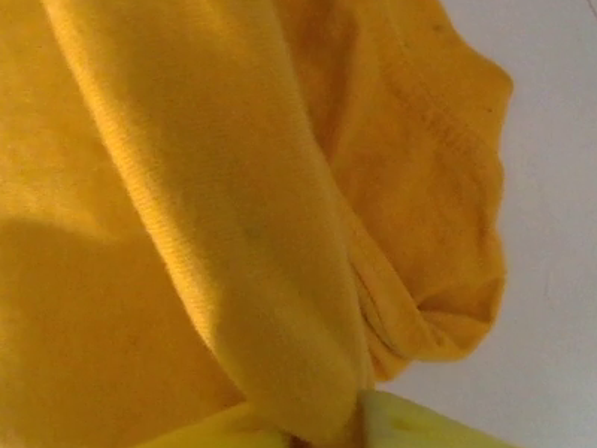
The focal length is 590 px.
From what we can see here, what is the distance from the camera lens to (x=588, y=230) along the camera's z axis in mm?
180

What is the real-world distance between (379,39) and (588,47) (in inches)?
2.82

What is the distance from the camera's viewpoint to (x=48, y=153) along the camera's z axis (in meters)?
0.140

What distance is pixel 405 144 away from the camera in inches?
6.04

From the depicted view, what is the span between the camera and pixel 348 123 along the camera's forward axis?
0.485ft

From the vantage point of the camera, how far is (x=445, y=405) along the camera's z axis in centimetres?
17.7

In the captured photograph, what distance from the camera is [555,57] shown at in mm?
171

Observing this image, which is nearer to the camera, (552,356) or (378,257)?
(378,257)

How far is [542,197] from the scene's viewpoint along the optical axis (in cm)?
17.6

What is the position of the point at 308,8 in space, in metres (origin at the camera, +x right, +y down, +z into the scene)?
(0.003, -0.055, 0.147)

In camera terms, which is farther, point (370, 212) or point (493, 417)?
point (493, 417)

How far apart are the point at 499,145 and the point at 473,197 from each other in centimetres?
1.7

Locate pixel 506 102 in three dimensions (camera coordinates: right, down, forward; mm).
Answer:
(58, -34, 161)

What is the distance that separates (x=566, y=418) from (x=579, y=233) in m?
0.060

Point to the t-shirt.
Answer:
(69,156)

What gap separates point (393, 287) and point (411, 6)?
75mm

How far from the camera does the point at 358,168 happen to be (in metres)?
0.151
